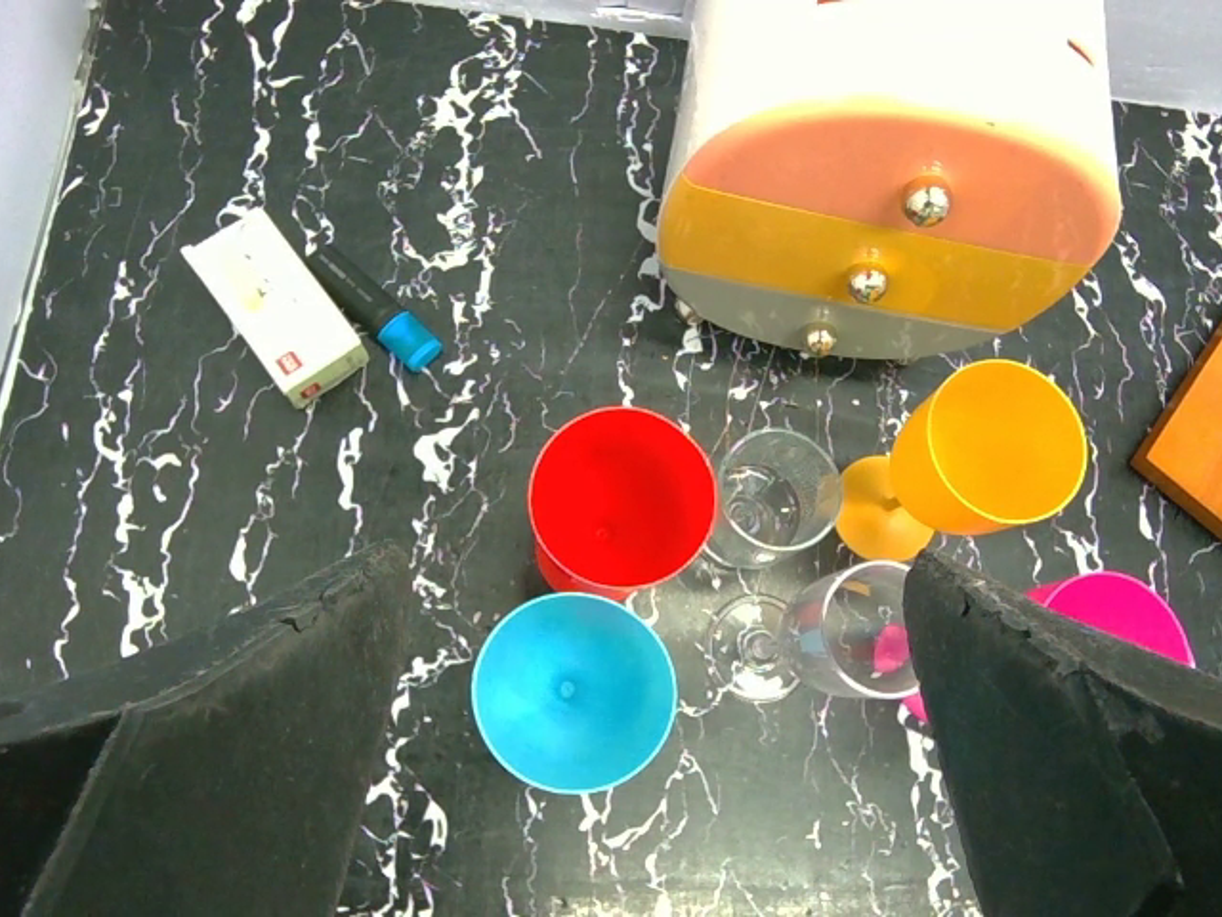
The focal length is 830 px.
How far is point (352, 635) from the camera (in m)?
0.12
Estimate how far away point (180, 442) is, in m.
0.51
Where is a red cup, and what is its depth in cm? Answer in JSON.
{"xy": [625, 482], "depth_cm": 43.2}
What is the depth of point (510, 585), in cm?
51.3
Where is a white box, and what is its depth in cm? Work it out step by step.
Location: (293, 325)
Edge pixels: (220, 229), (335, 384)
Apparent span = sqrt((335 - 220)**2 + (384 - 229)**2) = 193 px
Actual span ~ 11.9 cm
Depth = focal length * actual span / apparent span = 830 * 11.9 / 193 = 51.2 cm
